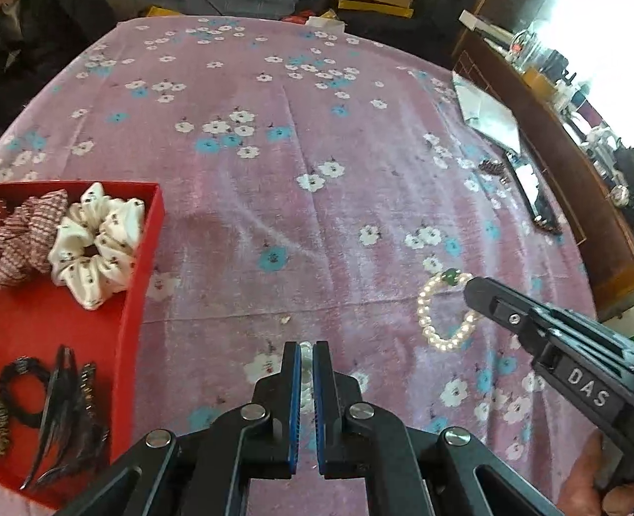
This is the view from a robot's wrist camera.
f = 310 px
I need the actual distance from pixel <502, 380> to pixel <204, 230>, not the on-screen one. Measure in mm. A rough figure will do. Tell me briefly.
The distance separating pixel <502, 380> and pixel <204, 230> is roughly 299mm.
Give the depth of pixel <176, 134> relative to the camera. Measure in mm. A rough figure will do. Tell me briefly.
Looking through the camera, pixel <176, 134> is about 279mm away.
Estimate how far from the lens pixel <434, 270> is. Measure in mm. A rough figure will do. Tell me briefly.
The range from the camera to pixel <434, 270> is 277mm.
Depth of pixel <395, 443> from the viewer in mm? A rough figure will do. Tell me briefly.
From where the picture was taken, pixel <395, 443> is about 64mm away.
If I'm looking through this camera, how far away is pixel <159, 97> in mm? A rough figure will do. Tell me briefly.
The distance from the camera to pixel <159, 97> is 305mm.
